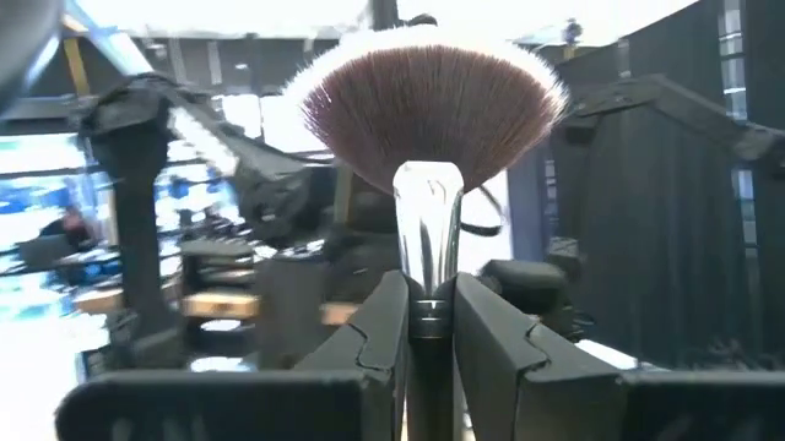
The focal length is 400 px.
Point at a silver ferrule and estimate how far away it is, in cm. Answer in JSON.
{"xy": [426, 181], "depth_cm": 10.0}
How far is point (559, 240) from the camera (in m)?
0.650
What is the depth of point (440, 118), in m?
0.107
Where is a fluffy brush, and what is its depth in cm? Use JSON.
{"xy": [418, 93], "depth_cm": 10.5}
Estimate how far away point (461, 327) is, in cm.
9.0
